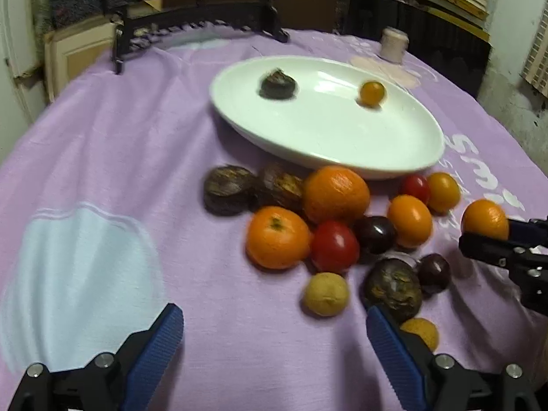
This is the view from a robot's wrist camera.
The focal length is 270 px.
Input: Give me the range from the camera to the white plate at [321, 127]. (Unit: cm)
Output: About 25.8 centimetres.
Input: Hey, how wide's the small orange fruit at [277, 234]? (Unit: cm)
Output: About 3.7 centimetres.
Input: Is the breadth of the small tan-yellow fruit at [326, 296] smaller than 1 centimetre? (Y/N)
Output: N.
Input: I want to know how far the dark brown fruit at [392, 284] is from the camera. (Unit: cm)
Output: About 14.2 centimetres.
